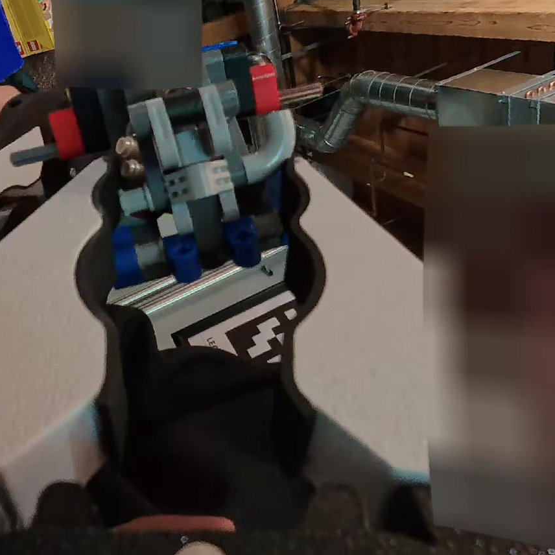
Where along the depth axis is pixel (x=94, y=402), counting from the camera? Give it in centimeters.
7.0cm from the camera.

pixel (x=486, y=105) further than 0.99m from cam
yep

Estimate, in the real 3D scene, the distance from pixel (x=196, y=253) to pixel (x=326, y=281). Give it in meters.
Best guess: 0.048m.

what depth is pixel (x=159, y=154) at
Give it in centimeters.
Roughly 11.7cm.

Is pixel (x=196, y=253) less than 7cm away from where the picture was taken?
nope

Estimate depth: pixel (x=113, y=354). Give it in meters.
Approximately 0.077m.

